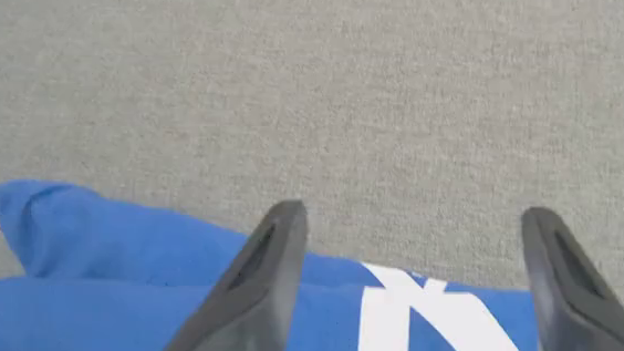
Measured in 3D, the distance from point column 510, row 176 to point column 354, row 179 is 65 millimeters.
Seen from the camera, point column 168, row 142 lies further off than point column 35, row 256 by about 44 millimeters.
Taking depth into account, point column 35, row 256 and point column 294, row 55 are 141 millimeters apart.
The z-distance from the camera to point column 32, row 155 is 291 millimeters.
From the viewpoint of this photo, point column 354, row 179 is 232 millimeters away.
Looking through the camera, point column 510, row 176 is about 212 millimeters away.
In camera coordinates, point column 69, row 260 has a depth of 221 millimeters.
